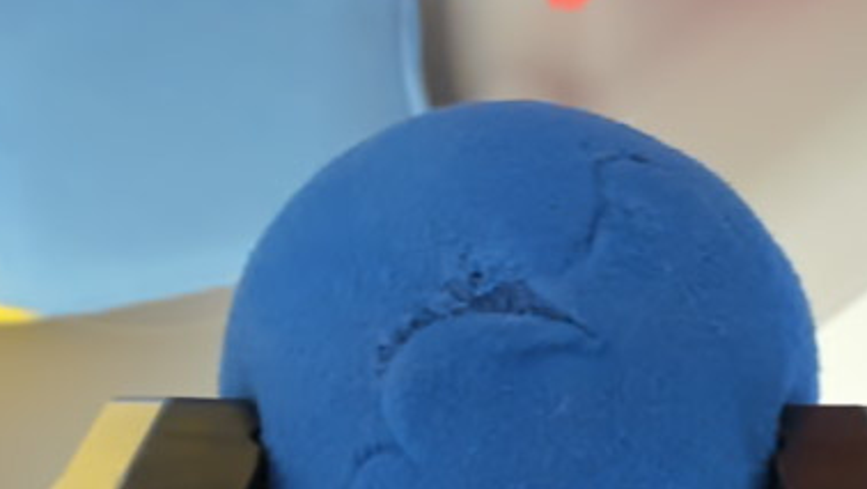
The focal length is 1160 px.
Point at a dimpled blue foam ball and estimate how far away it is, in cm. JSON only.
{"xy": [521, 347], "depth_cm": 9.5}
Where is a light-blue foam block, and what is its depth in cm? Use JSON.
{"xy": [154, 79], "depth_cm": 23.5}
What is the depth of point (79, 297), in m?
0.230
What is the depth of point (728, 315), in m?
0.102
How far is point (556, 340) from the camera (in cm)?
9.5
